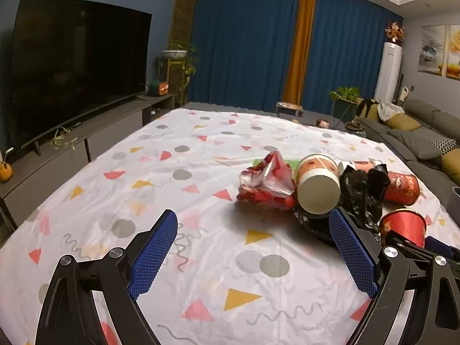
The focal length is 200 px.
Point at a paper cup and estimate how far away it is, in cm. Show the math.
Location: (316, 174)
Opposite edges: (296, 186), (339, 182)
Size in the image = √((339 - 296)² + (186 - 182)²) = 43 px
True size ≈ 5.2 cm
Depth = focal length · true size / size in the image = 200 · 5.2 / 43 = 24.2 cm
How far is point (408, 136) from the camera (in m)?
1.623
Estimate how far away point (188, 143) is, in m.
0.429
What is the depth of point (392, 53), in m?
2.393
